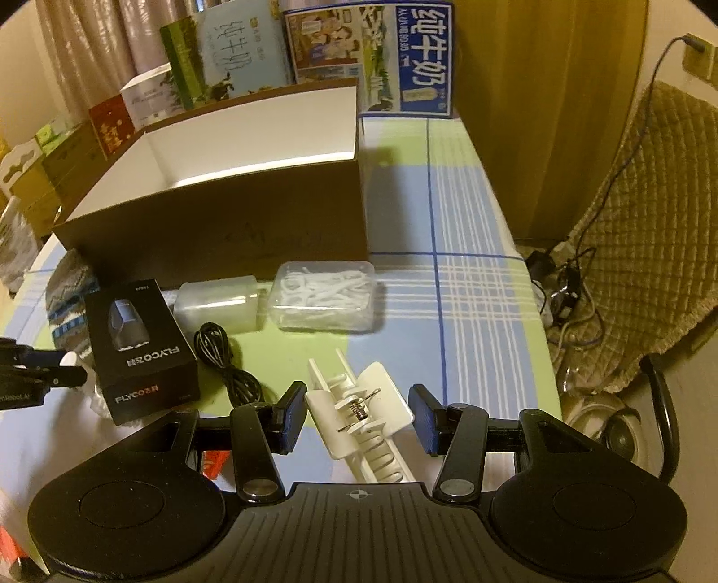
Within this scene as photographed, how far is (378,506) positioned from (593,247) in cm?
84.0

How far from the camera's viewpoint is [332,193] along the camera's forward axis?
0.785 ft

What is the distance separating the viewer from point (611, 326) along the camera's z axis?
22.89 inches

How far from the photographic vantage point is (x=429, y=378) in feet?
0.80

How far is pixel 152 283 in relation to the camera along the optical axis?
0.28 m

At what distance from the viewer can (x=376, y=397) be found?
140 millimetres

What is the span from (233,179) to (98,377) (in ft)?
0.57

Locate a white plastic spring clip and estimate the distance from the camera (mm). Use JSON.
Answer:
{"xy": [359, 419], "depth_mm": 134}

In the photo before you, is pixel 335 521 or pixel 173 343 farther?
pixel 173 343

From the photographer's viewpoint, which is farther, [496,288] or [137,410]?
[496,288]

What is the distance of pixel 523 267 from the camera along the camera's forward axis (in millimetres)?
301

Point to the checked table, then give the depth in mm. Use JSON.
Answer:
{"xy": [471, 287], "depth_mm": 292}

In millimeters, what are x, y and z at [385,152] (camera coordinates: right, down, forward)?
(39, -228, 448)

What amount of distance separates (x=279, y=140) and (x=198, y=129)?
12.7 centimetres

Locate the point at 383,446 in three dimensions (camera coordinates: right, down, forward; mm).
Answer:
(11, 58, 134)

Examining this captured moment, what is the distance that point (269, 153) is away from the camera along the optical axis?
447mm

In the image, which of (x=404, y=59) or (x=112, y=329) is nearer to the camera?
(x=112, y=329)

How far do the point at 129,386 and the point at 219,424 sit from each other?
0.16m

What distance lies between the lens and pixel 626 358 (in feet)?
1.70
